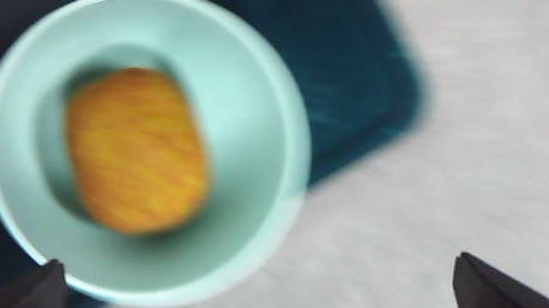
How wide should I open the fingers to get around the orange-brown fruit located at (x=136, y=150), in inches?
2.1 in

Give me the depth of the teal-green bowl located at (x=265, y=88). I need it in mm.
232 mm

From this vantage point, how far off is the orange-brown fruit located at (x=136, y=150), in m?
0.226 m

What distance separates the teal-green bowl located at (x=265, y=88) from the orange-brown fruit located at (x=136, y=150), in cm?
5.9 cm

